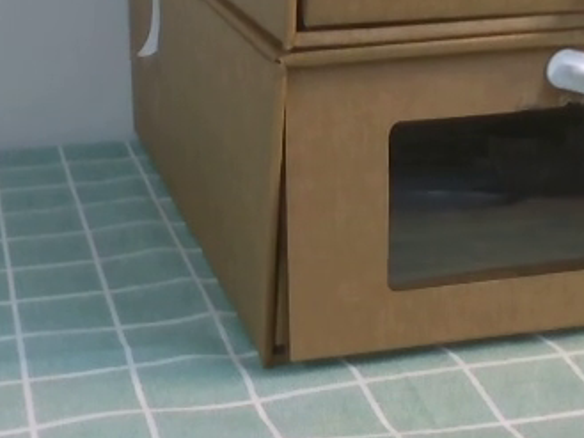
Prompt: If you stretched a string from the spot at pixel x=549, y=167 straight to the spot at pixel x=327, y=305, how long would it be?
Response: 11.2 cm

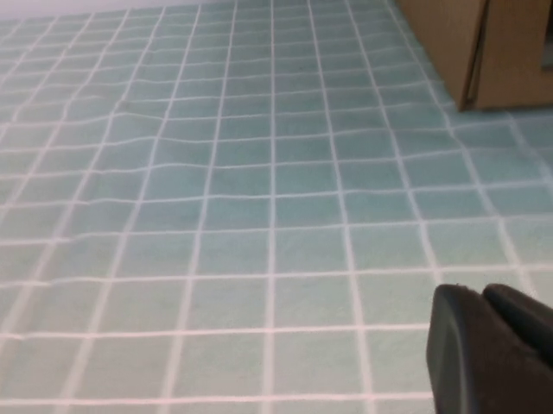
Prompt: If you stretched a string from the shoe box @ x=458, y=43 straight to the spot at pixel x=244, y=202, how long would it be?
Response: 21.9 cm

